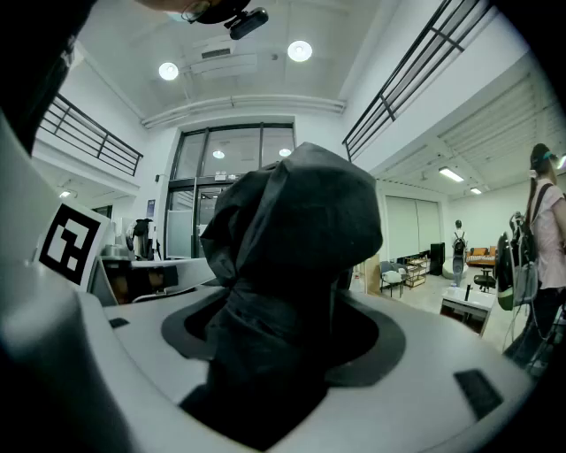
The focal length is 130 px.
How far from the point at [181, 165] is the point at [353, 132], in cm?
467.8 cm.

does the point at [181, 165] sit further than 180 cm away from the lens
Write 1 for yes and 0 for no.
1

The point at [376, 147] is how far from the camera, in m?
1.835 m.

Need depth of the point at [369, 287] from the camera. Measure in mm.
2648 mm.

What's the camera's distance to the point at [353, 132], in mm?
2590 mm.

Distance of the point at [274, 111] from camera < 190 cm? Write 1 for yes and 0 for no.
0

